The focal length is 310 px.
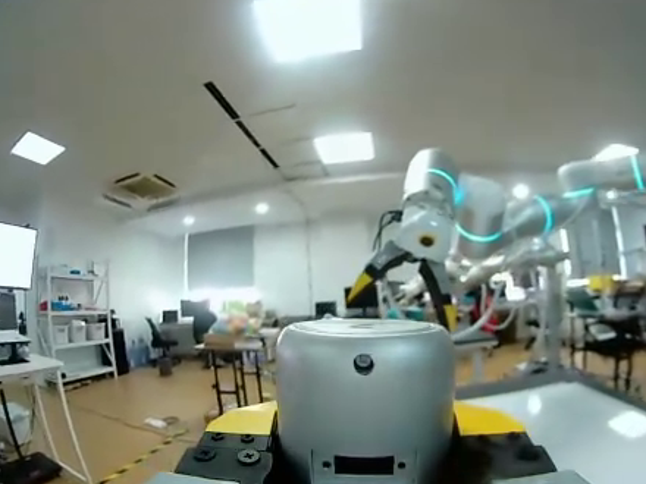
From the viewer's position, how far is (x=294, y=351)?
77 millimetres

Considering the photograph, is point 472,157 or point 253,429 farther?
point 472,157

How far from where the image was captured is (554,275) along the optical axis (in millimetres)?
1817

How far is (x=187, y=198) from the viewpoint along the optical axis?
4374mm

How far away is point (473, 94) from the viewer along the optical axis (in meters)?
2.270

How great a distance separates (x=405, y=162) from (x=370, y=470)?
392.5 cm

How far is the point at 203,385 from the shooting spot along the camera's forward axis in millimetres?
3470

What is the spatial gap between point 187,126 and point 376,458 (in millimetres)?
3088

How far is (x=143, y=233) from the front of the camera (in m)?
5.000

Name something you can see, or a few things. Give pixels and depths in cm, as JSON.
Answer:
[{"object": "inspection probe", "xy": [364, 409], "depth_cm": 6.7}]

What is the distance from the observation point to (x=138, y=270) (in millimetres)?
4809

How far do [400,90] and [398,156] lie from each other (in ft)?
4.197

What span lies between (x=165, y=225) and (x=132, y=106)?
3208mm

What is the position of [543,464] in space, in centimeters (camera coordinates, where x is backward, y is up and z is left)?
(-4.8, -5.6, -5.4)

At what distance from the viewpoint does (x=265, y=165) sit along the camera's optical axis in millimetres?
3642

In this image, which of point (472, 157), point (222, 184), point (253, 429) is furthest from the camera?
point (222, 184)

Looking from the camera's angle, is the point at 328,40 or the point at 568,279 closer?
the point at 328,40

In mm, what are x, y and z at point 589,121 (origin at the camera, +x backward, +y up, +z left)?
(-2207, 1408, -2716)
